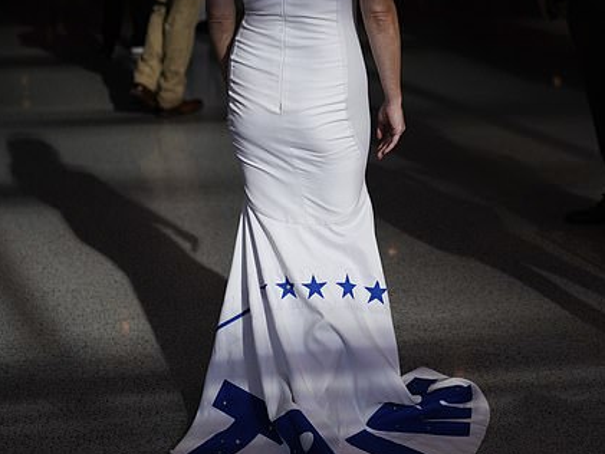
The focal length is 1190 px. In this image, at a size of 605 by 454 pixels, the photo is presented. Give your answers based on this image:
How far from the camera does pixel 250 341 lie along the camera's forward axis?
9.72 feet

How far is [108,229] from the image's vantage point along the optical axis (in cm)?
451

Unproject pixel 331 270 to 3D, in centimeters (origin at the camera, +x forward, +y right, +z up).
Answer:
(285, 7, -11)

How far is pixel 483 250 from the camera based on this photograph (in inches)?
166

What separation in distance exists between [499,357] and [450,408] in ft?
1.30

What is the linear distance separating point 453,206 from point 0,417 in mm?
2252

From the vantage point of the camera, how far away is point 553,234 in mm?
4347

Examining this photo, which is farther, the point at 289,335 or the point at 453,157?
the point at 453,157

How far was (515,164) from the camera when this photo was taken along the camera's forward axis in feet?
17.4

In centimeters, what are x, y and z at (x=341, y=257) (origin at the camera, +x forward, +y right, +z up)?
(285, 9, -7)

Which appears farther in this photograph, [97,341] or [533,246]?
[533,246]

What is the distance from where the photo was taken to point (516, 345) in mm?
3436

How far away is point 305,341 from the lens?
9.43ft

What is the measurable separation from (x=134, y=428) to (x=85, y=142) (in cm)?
297

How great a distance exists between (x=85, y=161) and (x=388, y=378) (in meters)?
2.84

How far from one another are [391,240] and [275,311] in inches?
61.8

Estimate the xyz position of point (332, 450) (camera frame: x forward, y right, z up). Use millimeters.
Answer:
(2758, 70, -519)

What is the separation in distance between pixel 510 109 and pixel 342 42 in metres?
3.75

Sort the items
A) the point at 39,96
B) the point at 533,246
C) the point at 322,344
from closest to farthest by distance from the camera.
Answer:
the point at 322,344 → the point at 533,246 → the point at 39,96

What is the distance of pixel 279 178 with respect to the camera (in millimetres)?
2825

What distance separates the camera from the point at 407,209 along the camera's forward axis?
15.5 ft

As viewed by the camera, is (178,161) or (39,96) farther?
(39,96)

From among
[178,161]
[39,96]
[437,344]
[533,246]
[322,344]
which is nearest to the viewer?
[322,344]
